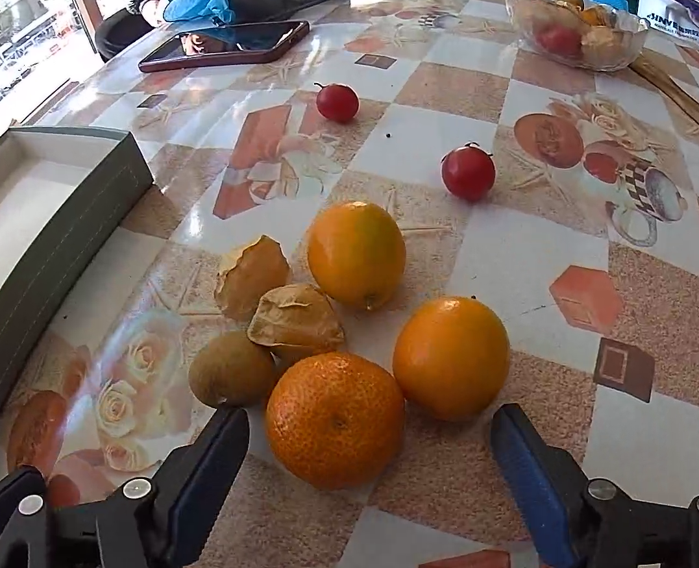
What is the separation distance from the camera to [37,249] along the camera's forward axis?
0.456ft

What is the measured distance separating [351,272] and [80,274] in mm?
144

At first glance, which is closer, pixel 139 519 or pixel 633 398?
pixel 139 519

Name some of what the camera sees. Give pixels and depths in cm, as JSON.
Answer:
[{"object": "mandarin", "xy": [336, 420], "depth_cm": 9.2}]

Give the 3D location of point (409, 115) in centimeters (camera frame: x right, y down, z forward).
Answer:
(3.3, -9.4, 20.7)

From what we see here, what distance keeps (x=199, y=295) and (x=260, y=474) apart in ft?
0.25

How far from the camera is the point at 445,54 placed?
0.825ft

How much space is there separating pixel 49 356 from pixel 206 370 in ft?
0.34

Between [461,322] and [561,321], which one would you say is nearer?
[461,322]

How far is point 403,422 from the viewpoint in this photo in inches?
3.93

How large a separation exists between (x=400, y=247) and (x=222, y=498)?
0.308 ft

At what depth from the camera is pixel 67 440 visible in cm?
12.4

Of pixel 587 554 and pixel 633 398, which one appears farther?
pixel 633 398

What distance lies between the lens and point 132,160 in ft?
0.58

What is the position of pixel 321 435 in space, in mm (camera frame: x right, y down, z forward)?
(-7, 36, 91)

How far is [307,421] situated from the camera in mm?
92

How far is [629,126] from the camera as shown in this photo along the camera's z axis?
19.5 centimetres

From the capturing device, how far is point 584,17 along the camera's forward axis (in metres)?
0.23
